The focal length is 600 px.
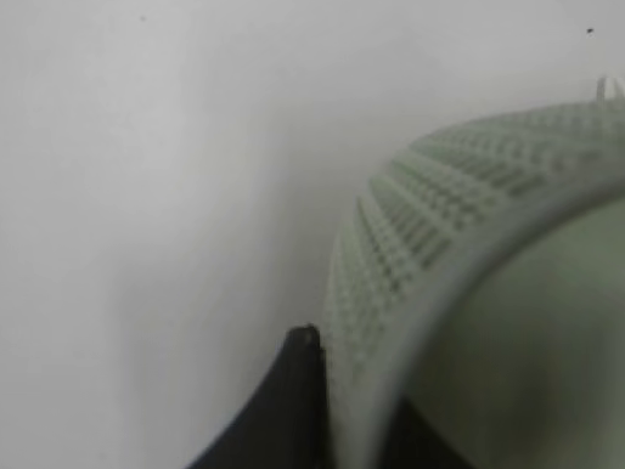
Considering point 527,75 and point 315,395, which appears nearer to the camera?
point 315,395

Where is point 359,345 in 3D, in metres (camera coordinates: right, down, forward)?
(0.008, 0.020, 0.109)

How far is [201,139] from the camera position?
19.1 cm

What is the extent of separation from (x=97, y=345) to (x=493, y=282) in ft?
0.425

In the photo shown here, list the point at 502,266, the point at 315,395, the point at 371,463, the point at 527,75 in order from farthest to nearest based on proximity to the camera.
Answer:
the point at 527,75 → the point at 502,266 → the point at 315,395 → the point at 371,463

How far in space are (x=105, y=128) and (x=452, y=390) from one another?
13.4cm

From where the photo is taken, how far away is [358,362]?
0.102 m

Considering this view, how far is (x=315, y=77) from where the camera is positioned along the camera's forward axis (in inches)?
7.51

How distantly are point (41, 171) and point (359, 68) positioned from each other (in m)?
0.106

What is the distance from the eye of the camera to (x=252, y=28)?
0.186m

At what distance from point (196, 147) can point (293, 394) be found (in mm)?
118

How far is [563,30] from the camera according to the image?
19.5 cm

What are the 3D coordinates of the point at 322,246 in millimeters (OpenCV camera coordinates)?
(4, 4, 203)

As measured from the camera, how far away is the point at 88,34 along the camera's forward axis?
0.594 feet

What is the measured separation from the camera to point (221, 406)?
0.212m

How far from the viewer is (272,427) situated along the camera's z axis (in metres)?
0.083

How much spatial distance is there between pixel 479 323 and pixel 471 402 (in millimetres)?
24

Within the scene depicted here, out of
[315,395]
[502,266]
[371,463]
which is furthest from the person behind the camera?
[502,266]

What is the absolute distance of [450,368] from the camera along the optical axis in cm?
18.2

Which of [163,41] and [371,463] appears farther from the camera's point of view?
[163,41]

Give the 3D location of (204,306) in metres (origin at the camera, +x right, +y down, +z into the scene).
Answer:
(-0.036, 0.024, 0.203)

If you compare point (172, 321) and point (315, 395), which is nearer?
point (315, 395)

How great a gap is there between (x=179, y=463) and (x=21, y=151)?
4.66 inches
